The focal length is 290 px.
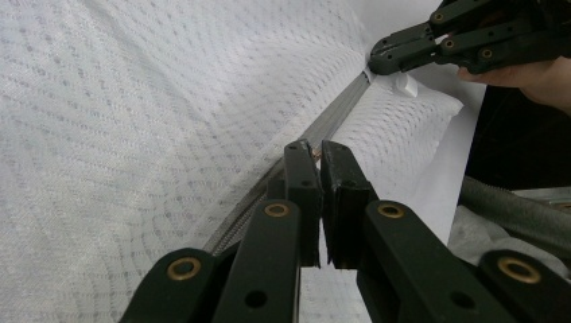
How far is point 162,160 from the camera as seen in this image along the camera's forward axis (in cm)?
12.2

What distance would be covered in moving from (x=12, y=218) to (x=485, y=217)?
45.5 cm

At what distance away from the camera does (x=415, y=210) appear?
21.6 cm

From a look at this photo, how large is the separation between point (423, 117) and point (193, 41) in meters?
0.146

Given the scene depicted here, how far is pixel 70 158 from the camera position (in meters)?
0.104

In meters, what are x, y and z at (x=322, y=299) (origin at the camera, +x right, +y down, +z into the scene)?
(0.018, 0.067, 0.142)

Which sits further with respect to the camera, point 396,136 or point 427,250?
point 396,136

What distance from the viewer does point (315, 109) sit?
165 mm

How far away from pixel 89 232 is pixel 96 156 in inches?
1.09

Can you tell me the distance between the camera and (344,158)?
0.098 meters

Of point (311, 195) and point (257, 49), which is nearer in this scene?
point (311, 195)

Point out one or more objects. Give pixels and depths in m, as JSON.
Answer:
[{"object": "zipper", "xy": [337, 115], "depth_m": 0.177}]

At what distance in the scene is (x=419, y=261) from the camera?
56 mm

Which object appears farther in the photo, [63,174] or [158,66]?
[158,66]

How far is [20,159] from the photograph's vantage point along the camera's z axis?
0.097 m

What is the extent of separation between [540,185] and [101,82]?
0.517 meters

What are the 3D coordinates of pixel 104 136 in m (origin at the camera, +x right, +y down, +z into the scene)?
(-0.070, -0.010, 0.112)

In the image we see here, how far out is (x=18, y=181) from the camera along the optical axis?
0.313 feet
